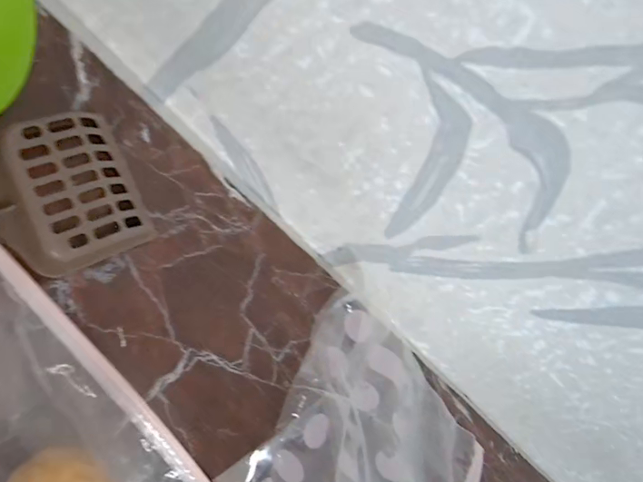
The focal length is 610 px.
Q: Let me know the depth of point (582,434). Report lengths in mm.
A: 690 mm
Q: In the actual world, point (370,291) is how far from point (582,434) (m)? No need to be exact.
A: 0.27 m
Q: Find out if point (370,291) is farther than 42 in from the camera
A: No
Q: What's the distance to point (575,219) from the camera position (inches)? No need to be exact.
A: 20 in
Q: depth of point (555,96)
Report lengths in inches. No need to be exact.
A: 17 in
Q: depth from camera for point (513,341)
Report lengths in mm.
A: 607 mm
